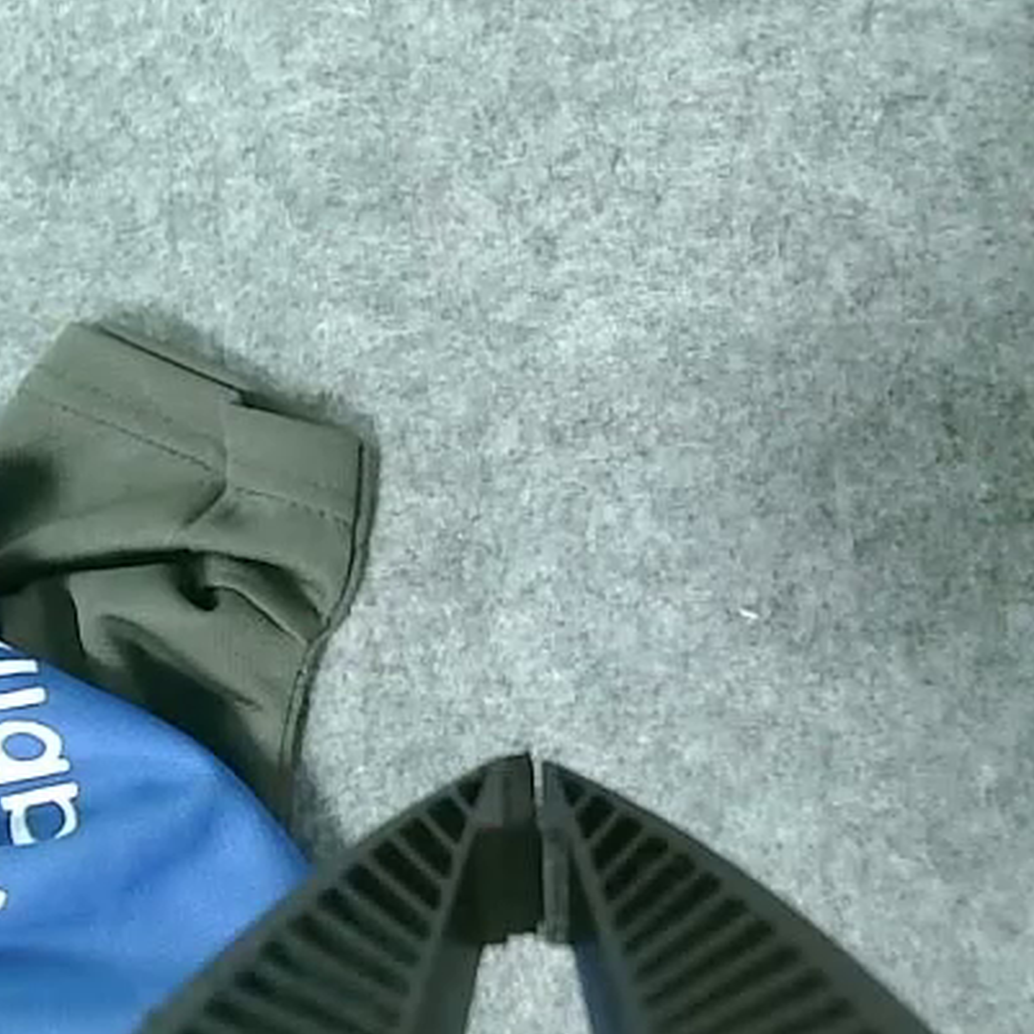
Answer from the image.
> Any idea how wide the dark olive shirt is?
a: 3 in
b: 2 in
a
